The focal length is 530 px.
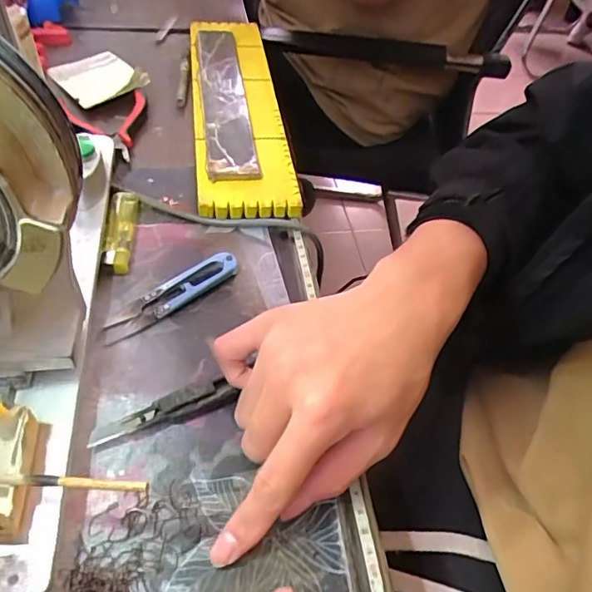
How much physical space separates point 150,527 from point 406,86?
711mm

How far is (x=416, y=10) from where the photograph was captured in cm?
70.2

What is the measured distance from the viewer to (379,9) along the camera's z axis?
0.666 m

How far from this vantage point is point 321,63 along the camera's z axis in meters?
0.721

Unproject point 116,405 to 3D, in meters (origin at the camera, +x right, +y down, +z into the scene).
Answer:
(-0.101, 0.062, 0.297)

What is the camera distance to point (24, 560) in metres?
0.224

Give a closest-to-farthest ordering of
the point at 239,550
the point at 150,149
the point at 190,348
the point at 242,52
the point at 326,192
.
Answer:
the point at 239,550 → the point at 190,348 → the point at 150,149 → the point at 242,52 → the point at 326,192

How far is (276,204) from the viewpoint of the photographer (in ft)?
1.340

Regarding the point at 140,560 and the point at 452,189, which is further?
the point at 452,189

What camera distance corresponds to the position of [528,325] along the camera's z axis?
0.340 metres

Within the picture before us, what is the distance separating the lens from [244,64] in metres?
0.540

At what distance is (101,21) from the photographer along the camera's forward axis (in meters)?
0.558

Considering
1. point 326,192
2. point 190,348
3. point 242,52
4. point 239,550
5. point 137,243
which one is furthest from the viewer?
point 326,192

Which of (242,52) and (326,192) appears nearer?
(242,52)

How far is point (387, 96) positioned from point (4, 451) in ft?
2.316

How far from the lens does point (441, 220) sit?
1.060 feet

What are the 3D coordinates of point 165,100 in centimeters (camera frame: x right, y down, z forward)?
(-12.4, -18.5, 49.8)

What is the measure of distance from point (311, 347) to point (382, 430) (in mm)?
54

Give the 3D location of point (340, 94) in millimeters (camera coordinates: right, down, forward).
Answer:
(65, -296, 773)

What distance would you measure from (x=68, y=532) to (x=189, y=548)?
0.058 meters

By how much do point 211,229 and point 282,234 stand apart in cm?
5.4

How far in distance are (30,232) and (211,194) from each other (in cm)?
22.2

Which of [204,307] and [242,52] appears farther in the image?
[242,52]
